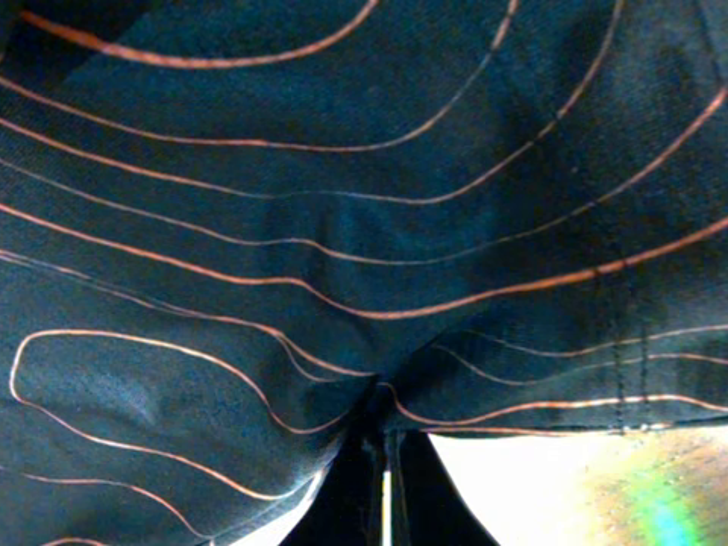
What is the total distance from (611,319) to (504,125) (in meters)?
0.034

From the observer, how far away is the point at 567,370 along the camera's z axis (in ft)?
0.258

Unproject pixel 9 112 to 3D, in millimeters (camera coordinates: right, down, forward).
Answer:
(-49, -22, 69)

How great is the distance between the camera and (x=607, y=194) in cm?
6.4

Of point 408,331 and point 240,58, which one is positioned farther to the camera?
point 408,331

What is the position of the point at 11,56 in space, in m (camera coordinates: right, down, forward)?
(-0.045, -0.028, 0.064)

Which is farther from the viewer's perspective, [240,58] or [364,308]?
[364,308]

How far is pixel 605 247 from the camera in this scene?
2.67 inches

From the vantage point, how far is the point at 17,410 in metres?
0.105

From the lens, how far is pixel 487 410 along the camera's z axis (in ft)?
0.278

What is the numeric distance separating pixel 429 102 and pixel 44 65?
0.163ft

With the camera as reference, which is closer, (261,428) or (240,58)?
(240,58)

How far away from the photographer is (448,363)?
8.3 centimetres

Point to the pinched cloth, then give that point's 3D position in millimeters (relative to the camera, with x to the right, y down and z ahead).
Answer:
(357, 228), at (-1, -7, 74)

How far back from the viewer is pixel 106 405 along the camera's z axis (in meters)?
0.099

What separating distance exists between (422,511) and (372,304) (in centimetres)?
3.2

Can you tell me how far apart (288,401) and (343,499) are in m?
0.032

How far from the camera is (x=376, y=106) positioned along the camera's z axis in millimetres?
63
